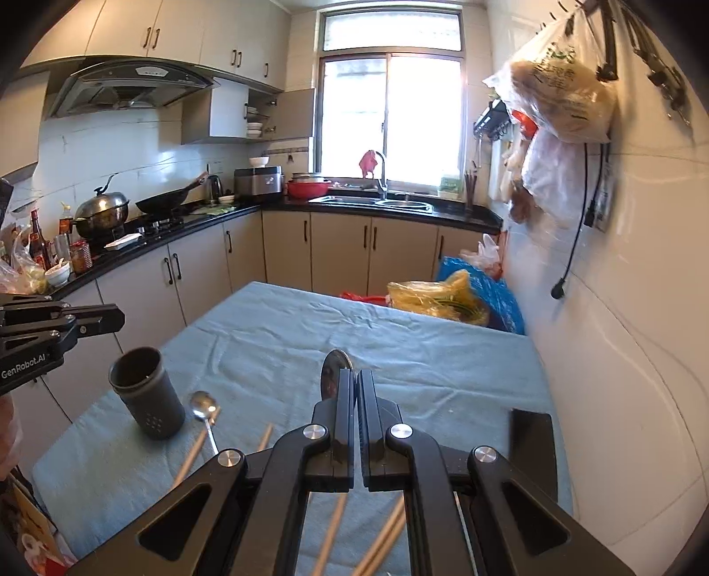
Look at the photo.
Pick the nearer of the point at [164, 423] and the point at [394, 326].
point at [164, 423]

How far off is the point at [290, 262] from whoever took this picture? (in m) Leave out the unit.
1.74

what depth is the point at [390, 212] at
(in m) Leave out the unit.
1.40

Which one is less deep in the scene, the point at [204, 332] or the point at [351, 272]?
point at [204, 332]

